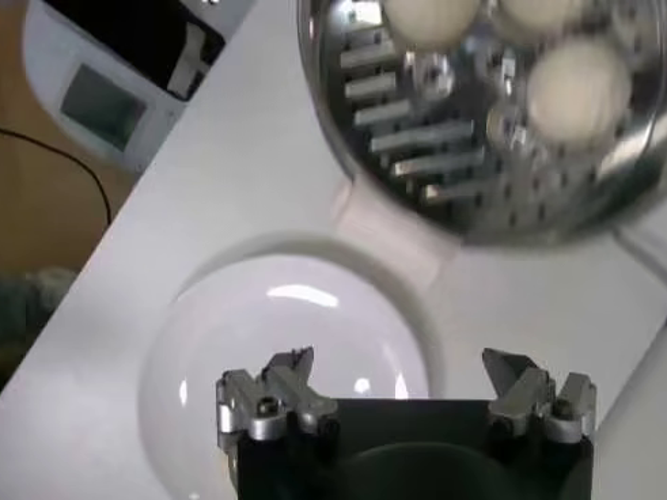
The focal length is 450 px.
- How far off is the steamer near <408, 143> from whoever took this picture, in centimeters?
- The steamer near <408, 143> sits about 35.0 centimeters away.
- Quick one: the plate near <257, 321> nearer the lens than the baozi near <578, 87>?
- No.
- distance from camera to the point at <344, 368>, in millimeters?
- It's roughly 498 millimeters from the lens.
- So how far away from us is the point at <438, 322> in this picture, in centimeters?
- About 49.8 centimeters.
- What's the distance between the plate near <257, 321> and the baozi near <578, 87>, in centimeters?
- Somewhere around 37.8 centimeters.
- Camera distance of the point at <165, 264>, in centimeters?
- I'd say 51.1 centimeters.
